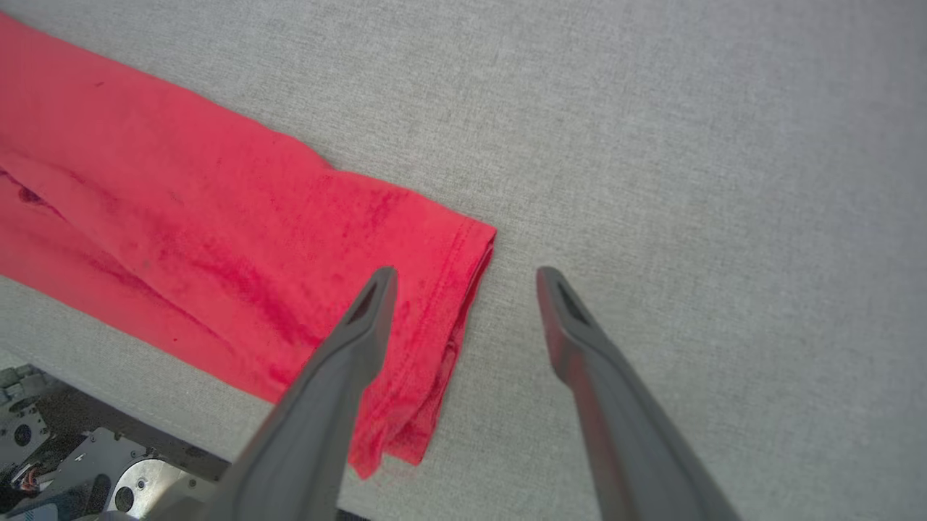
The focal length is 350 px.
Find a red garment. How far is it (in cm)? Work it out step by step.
Location: (185, 225)
Opposite edges: (160, 348), (260, 125)
Size in the image = sqrt((260 - 160)**2 + (348 - 125)**2) = 244 px
True size ~ 13.6 cm
Distance = focal length * true size / size in the image = 350 * 13.6 / 244 = 19.5 cm
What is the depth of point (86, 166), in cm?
19.7
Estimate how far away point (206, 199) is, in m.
0.192
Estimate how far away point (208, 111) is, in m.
0.200
